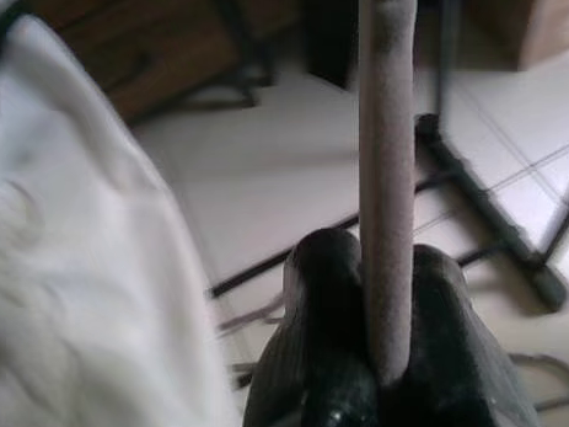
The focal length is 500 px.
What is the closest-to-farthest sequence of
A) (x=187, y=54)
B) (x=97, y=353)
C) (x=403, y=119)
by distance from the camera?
(x=403, y=119)
(x=97, y=353)
(x=187, y=54)

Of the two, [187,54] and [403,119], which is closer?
[403,119]

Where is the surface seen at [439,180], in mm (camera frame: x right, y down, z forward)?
(259, -55, 815)

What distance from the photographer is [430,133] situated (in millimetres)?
845

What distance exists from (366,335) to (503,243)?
29.73 inches

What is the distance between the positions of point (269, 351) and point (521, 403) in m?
0.033

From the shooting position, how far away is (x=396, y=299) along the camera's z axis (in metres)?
0.059

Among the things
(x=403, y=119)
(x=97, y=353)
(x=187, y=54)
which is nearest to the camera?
(x=403, y=119)

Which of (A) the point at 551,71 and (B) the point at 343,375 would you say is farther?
(A) the point at 551,71

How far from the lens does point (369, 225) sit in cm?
5.9

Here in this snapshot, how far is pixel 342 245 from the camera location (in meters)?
0.081

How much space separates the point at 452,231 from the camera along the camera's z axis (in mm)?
779

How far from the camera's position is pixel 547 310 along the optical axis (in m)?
0.688

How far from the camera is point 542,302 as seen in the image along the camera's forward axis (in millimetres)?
687

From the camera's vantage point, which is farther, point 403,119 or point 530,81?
point 530,81

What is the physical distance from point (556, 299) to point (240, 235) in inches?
19.43

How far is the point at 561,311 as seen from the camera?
2.255ft

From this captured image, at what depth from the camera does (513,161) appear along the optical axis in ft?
2.672

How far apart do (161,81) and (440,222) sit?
19.33 inches

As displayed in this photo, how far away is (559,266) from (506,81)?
366 millimetres

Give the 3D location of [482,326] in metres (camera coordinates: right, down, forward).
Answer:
(0.029, 0.017, 0.071)

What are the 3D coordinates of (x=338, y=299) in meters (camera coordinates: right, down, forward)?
(0.007, 0.012, 0.068)

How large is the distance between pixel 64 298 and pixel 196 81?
2.362 feet
